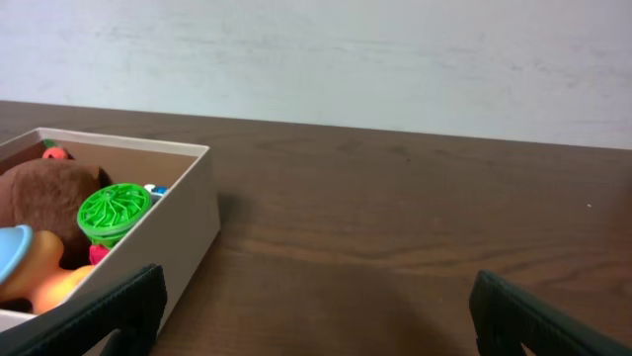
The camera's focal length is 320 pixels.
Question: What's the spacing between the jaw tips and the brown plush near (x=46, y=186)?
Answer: 27.4 cm

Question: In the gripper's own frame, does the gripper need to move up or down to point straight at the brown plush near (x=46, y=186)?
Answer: down

